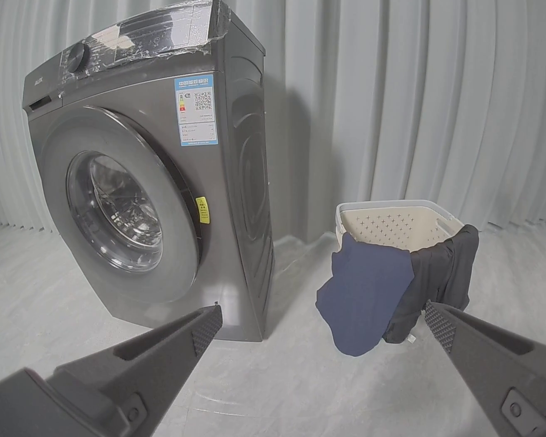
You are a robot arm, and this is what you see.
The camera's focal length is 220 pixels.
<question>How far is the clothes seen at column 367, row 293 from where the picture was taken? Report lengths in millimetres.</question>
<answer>474 mm</answer>
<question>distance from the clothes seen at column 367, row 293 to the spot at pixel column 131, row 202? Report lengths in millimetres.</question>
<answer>641 mm</answer>
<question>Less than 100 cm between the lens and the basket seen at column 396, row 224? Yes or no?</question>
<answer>yes</answer>
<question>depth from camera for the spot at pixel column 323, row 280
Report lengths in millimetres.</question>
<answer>857 mm</answer>
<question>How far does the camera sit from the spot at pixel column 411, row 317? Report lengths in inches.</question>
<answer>20.1 in</answer>
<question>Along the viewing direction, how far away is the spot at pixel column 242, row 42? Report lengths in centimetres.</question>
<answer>36.4 cm</answer>
